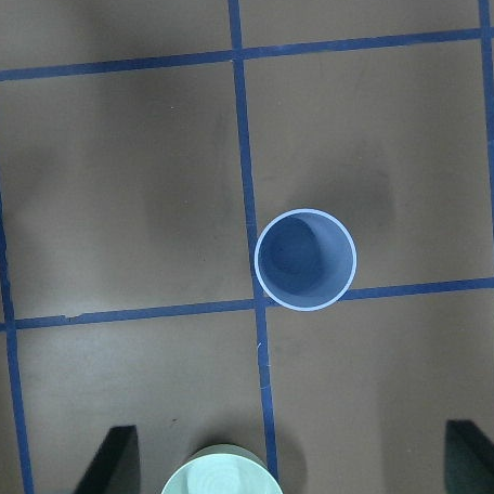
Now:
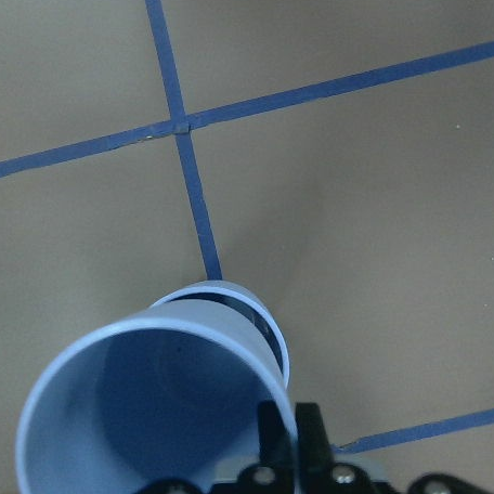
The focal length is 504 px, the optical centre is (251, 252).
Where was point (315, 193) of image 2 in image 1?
[70, 139]
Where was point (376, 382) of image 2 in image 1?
[98, 276]
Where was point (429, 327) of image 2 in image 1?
[138, 243]
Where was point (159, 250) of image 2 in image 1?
out of view
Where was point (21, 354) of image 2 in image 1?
out of view
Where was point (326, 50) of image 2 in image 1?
[88, 42]
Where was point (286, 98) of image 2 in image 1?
[57, 70]
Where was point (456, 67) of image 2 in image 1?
[175, 67]
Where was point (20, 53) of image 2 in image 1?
out of view
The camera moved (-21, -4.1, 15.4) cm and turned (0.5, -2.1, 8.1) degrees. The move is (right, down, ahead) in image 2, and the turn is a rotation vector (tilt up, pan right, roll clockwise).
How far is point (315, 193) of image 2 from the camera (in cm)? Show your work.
Same point in image 1: (70, 139)
Lens distortion: small
Corrected for the turn = (70, 139) rotated by (-0.5, 2.1, -8.1) degrees = (77, 170)
Disparity in x = 77 - 315 = -238 px
Pixels from centre = 77 - 251 = -174 px
Depth = (focal length * move right - pixels from centre * move ahead) / disparity = (504 * (-21) - (-174) * 15.4) / (-238) = (-10584 - (-2679.6)) / (-238) = -7904.4 / (-238) = 33.2 cm
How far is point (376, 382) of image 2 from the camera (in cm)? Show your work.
Same point in image 1: (98, 276)
Lens distortion: small
Corrected for the turn = (98, 276) rotated by (-0.5, 2.1, -8.1) degrees = (123, 300)
Disparity in x = 123 - 376 = -253 px
Pixels from centre = 123 - 251 = -128 px
Depth = (focal length * move right - pixels from centre * move ahead) / disparity = (504 * (-21) - (-128) * 15.4) / (-253) = (-10584 - (-1971.2)) / (-253) = -8612.8 / (-253) = 34.0 cm
